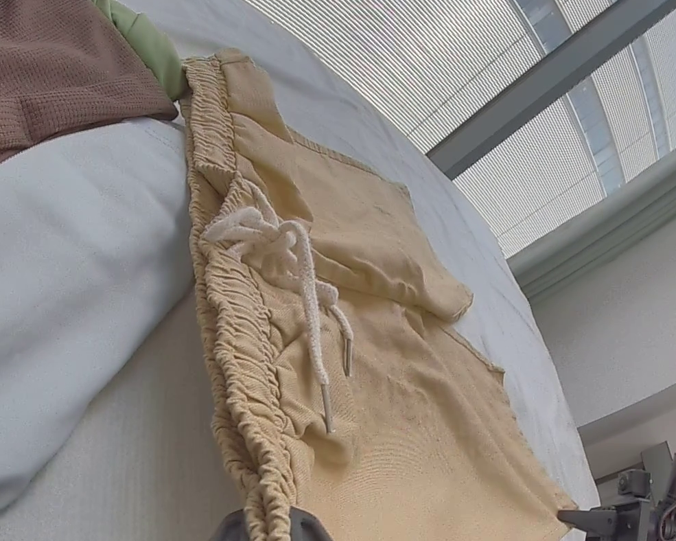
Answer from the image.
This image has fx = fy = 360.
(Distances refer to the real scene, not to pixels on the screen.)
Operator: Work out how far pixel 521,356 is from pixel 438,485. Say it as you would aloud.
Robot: Five hundred sixty-five millimetres
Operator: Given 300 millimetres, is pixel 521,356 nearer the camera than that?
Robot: No
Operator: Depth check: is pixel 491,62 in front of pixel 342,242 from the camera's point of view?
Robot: No
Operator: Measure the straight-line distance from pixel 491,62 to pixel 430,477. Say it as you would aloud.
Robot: One thousand five hundred twenty-two millimetres
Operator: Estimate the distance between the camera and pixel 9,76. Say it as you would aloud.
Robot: One hundred ten millimetres
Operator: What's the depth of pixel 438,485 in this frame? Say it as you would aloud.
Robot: Two hundred thirty-two millimetres
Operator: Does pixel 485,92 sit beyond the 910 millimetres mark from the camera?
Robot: Yes
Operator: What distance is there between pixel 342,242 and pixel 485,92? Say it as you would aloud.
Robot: One thousand four hundred fifty-five millimetres
